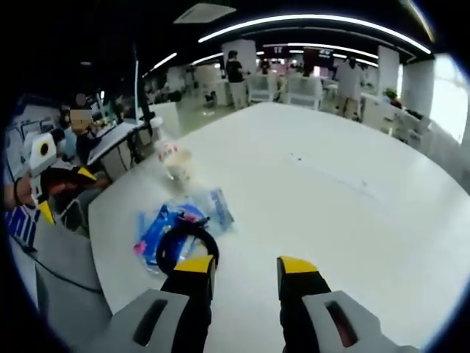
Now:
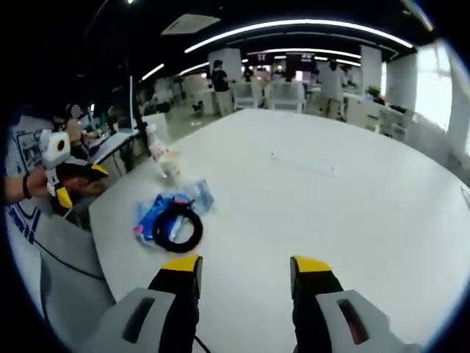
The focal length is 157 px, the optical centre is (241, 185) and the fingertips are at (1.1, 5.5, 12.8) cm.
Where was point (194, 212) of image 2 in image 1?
[208, 232]
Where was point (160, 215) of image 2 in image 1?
[166, 233]
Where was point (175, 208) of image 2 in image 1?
[184, 227]
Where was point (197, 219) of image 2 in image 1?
[211, 241]
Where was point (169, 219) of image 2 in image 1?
[177, 240]
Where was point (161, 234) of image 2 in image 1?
[168, 259]
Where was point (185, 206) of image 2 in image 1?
[197, 225]
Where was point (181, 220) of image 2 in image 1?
[192, 242]
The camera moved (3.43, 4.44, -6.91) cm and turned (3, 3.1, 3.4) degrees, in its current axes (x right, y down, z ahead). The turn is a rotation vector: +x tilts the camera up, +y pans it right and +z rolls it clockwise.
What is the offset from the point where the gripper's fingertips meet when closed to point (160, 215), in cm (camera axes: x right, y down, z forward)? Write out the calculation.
Match in image 1: (166, 233)
Lens distortion: too large to triangulate
Estimated depth ≈ 31.1 cm
Right of the camera ≈ -18.0 cm
Down from the camera ≈ 6.6 cm
From the fingertips = (right, down, depth) − fingertips = (-18.0, 6.6, 31.1) − (1.1, 5.5, 12.8) = (-19.1, 1.1, 18.3) cm
Would the fingertips close on that exact spot? no
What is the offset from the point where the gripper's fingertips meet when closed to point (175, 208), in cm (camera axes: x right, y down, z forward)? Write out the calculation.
Match in image 1: (184, 227)
Lens distortion: small
Corrected for the turn = (184, 227) rotated by (-3, -3.1, -3.4) degrees = (176, 241)
Disparity in y = 241 − 208 = 33 px
Pixels from centre = 241 − 185 = 56 px
Depth = (focal length × move down − pixels from centre × move ahead) ÷ disparity = (157 × 4.44 − 56 × (-6.91)) ÷ 33 = (697.08 − (-386.96)) ÷ 33 = 1084.04 ÷ 33 = 32.8 cm
Right of the camera ≈ -14.9 cm
Down from the camera ≈ 5.1 cm
From the fingertips = (right, down, depth) − fingertips = (-14.9, 5.1, 32.8) − (1.1, 5.5, 12.8) = (-16.0, -0.4, 20.0) cm
Would the fingertips close on that exact spot? no
